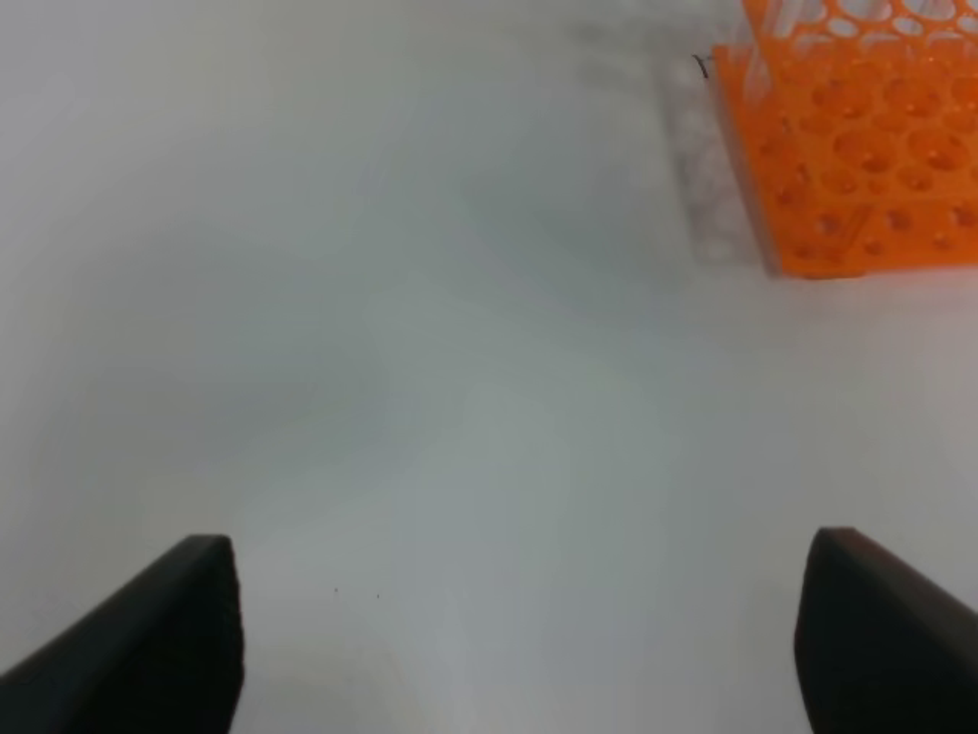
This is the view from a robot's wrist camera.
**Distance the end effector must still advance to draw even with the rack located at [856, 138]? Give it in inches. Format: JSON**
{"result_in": 14.3}

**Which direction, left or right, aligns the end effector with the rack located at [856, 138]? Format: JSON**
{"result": "right"}

